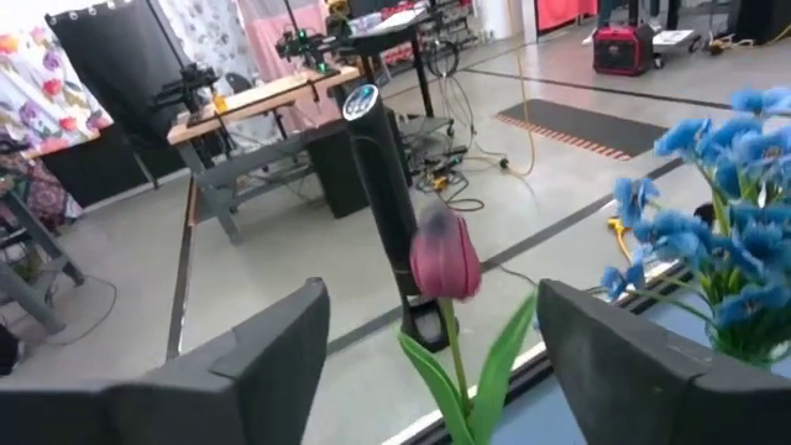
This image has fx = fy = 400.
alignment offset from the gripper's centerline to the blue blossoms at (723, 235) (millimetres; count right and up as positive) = [182, -30]
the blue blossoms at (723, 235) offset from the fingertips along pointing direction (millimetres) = 123
